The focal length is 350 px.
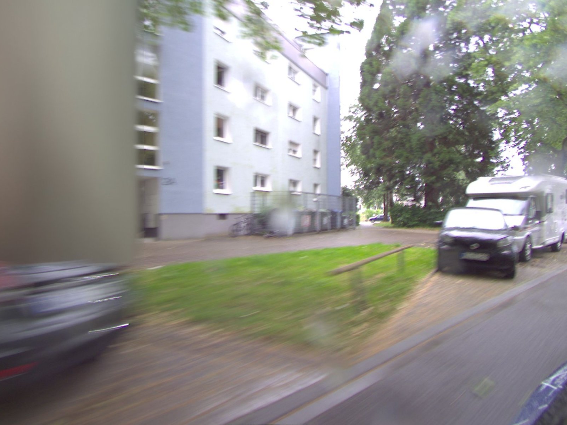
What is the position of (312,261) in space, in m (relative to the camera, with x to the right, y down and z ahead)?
(0.72, 1.18, 8.87)

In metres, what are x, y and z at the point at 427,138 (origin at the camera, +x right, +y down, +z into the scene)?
(10.70, -5.30, 26.48)

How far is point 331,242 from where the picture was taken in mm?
14875

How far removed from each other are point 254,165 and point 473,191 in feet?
41.5

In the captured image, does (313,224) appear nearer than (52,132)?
No

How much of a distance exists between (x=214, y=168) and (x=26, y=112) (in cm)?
1005

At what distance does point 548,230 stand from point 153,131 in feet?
49.8

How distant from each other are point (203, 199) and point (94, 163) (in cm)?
541

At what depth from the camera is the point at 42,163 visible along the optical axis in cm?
1306

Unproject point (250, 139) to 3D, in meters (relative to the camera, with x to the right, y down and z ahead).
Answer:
(-2.01, -4.25, 21.26)

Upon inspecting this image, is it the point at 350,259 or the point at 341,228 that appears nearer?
the point at 350,259

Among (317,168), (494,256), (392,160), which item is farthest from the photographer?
(317,168)

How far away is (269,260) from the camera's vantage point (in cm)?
915

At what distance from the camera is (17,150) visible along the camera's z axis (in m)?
12.4

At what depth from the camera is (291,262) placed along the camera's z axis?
8.64 metres

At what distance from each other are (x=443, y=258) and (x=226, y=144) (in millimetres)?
13619

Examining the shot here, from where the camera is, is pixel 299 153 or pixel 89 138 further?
pixel 299 153

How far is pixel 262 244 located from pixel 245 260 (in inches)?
200

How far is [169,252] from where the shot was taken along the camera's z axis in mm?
11264

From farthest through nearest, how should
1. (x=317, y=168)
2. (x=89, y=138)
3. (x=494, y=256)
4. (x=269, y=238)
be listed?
1. (x=317, y=168)
2. (x=269, y=238)
3. (x=89, y=138)
4. (x=494, y=256)

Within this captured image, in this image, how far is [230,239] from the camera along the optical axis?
15.6 meters

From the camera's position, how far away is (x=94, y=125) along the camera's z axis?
13.8 metres

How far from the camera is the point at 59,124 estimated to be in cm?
1295
